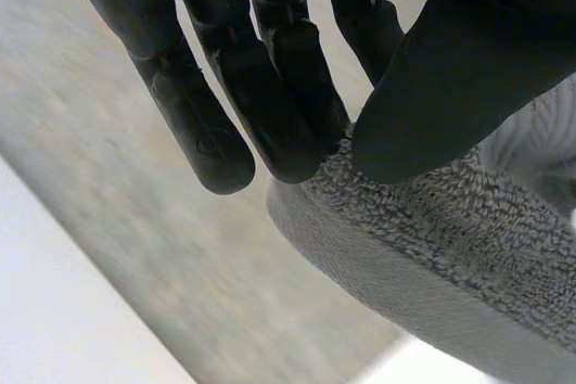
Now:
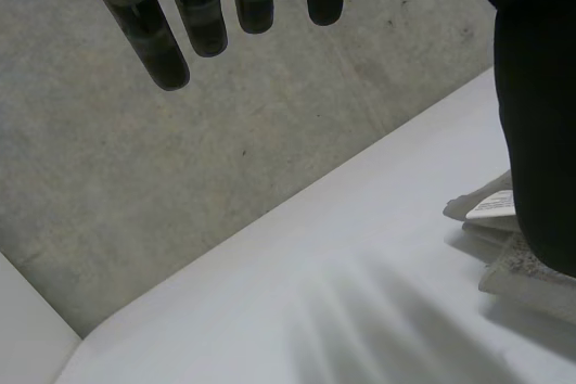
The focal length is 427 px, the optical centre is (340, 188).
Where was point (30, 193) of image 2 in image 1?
[209, 306]
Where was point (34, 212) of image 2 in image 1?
[213, 325]
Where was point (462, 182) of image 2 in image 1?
out of view
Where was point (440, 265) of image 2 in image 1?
out of view
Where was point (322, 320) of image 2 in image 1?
out of view
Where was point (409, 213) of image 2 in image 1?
out of view
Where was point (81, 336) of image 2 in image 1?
out of view
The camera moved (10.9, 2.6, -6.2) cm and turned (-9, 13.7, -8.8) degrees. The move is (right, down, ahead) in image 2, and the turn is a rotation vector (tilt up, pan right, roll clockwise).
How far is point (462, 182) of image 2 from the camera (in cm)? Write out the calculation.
Same point in image 1: out of view, so can't triangulate
Estimated depth: about 40.7 cm
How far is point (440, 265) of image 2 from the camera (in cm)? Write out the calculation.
Same point in image 1: out of view, so can't triangulate
Estimated depth: about 30.5 cm
